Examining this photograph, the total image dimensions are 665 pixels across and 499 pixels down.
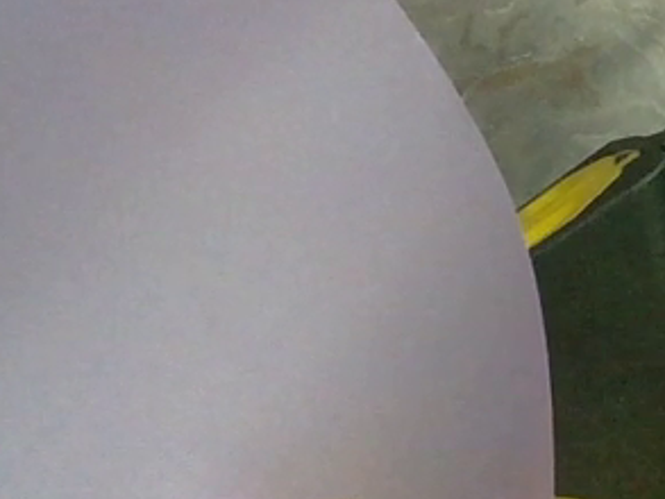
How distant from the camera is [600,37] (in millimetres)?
198

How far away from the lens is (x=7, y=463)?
0.12 m

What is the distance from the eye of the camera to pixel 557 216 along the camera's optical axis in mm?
119

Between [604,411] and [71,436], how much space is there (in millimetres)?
67

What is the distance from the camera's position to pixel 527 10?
0.19 metres

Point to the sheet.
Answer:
[35, 125]

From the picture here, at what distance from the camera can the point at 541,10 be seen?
18.8cm

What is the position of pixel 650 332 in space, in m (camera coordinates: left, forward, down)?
(-0.039, 0.105, 0.010)

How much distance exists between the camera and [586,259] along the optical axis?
10.5cm

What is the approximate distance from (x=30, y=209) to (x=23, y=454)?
0.100 ft

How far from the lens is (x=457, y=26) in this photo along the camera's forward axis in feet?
0.57

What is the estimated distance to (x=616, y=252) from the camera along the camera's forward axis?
0.342 ft

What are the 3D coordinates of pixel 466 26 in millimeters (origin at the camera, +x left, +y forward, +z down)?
(-27, 176, -45)
